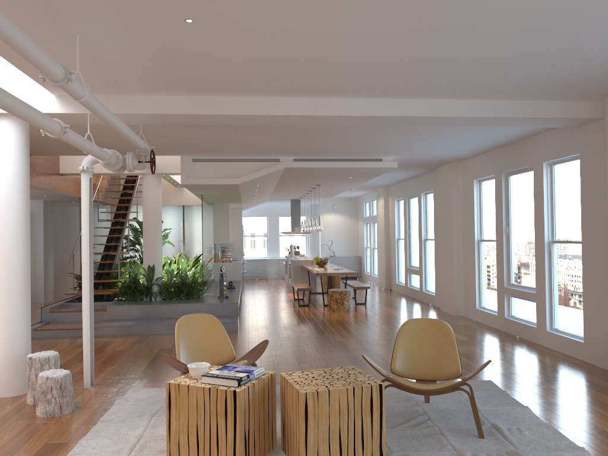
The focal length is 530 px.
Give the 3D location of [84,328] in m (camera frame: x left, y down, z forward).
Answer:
(2.14, 0.97, 5.12)

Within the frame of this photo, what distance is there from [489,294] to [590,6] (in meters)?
5.89

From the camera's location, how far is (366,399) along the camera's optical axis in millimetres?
3257

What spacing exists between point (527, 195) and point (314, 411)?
527 centimetres

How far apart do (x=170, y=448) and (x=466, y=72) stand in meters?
3.65

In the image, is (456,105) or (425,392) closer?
(425,392)

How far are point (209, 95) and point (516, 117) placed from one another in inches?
121

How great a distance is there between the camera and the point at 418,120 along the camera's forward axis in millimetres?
5461

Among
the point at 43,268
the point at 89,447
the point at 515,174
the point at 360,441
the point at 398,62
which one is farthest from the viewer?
the point at 43,268

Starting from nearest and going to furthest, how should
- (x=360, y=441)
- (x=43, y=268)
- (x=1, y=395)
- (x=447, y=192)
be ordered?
(x=360, y=441) < (x=1, y=395) < (x=447, y=192) < (x=43, y=268)

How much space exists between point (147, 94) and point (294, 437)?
335 cm

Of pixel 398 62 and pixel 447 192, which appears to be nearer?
pixel 398 62

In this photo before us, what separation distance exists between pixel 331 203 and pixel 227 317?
32.3 ft

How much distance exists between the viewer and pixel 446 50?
3.87 metres

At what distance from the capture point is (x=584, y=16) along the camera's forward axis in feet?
10.8

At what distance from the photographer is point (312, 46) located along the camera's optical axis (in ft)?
12.3

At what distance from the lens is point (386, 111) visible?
522cm

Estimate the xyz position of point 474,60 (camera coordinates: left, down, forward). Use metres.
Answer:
(-1.33, -1.31, 4.10)

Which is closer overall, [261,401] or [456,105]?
[261,401]

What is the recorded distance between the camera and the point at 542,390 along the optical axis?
4.83 m

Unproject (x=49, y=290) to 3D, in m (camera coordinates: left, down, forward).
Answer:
(5.97, 1.47, 12.34)

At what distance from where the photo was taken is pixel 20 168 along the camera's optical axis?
498 cm

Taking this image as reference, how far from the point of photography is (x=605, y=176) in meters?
5.51
